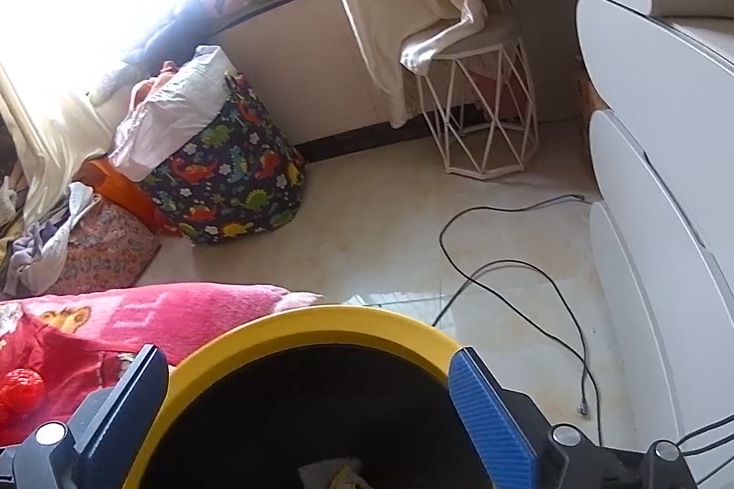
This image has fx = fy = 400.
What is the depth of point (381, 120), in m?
1.424
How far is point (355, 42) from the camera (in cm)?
122.0
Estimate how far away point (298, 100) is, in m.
1.419
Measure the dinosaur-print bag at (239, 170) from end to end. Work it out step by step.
True size ~ 50.0 cm
Opposite edges: (187, 235), (275, 126)
Size in the image = sqrt((275 - 187)**2 + (235 - 126)**2) = 140 px
